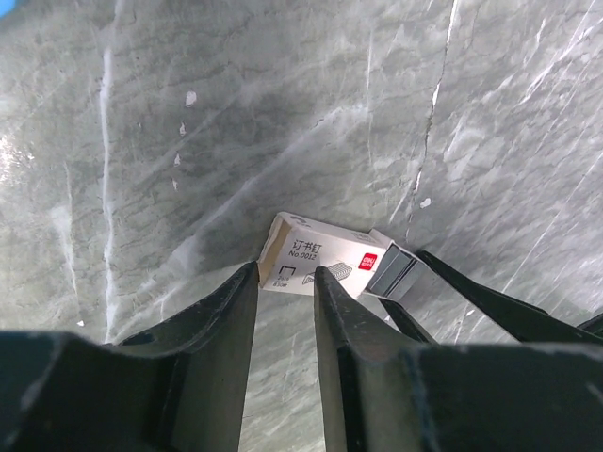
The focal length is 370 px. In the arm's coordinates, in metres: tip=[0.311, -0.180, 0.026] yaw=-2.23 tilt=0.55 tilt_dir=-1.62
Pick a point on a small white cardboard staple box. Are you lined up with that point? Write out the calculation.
Small white cardboard staple box: pixel (302, 244)
Spot straight below the gripper: (281, 266)
Gap right in the image ≈ 0.008 m
Gap up in the image ≈ 0.009 m
Image right, in the arm's axes = (cos(yaw), sin(yaw)) = (cos(-2.23), sin(-2.23)) = (-0.612, -0.790)
Image up, in the arm's axes = (-sin(yaw), cos(yaw)) = (0.790, -0.612)
Move = gap right × image right + gap up × image up = 0.008 × (-0.612, -0.790) + 0.009 × (0.790, -0.612) = (0.002, -0.012) m
Goal = tip + move = (0.311, -0.180) + (0.002, -0.012) = (0.313, -0.192) m
Distance to move = √(0.002² + (-0.012)²) = 0.012 m
Lined up (within 0.02 m)? 0.012 < 0.02, so yes
